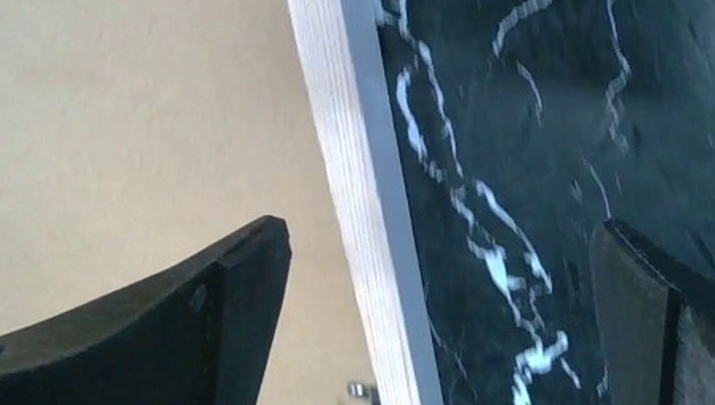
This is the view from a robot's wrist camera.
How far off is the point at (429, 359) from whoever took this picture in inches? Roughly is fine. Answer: Roughly 10 inches
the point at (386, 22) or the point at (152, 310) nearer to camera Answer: The point at (152, 310)
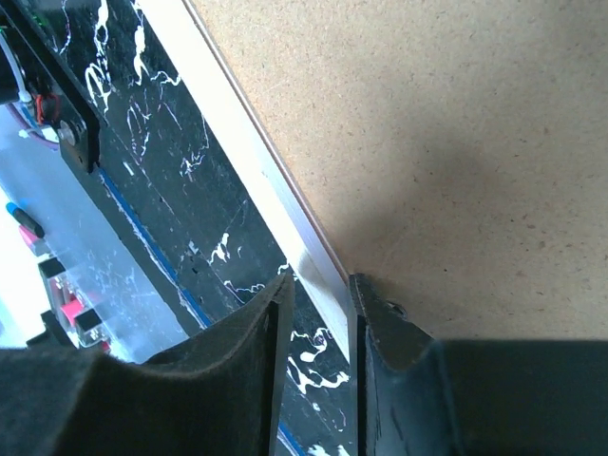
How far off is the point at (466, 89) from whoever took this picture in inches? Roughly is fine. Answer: Roughly 4 inches
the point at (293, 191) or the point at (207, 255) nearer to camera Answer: The point at (293, 191)
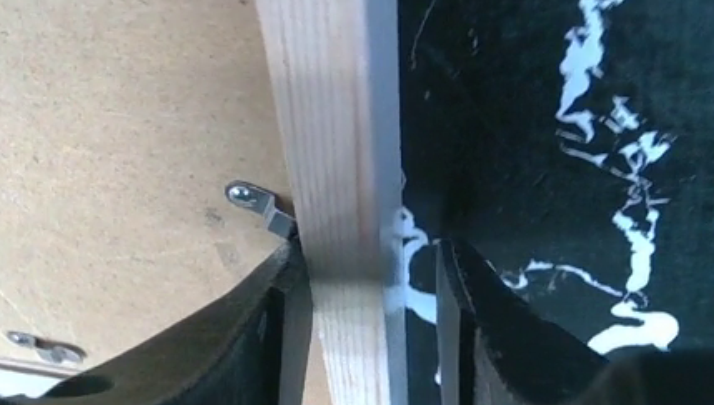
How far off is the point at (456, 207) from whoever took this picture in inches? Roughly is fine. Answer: Roughly 6 inches
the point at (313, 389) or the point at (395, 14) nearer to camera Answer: The point at (395, 14)
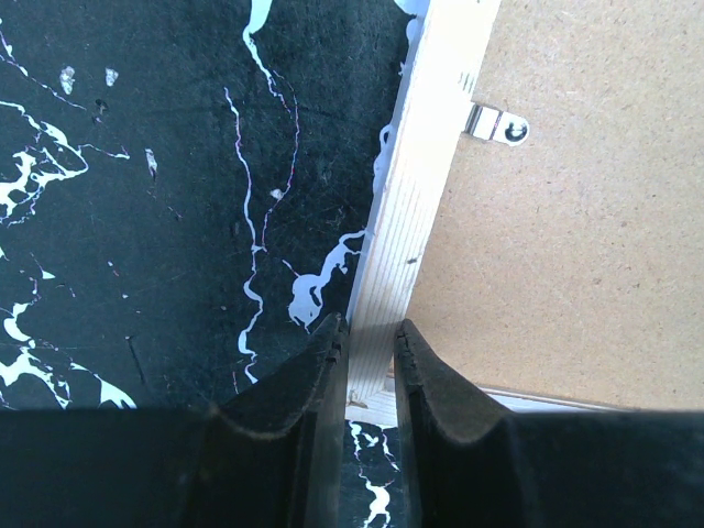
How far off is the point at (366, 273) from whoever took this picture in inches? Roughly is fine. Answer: Roughly 6 inches
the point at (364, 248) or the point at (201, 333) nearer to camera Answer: The point at (364, 248)
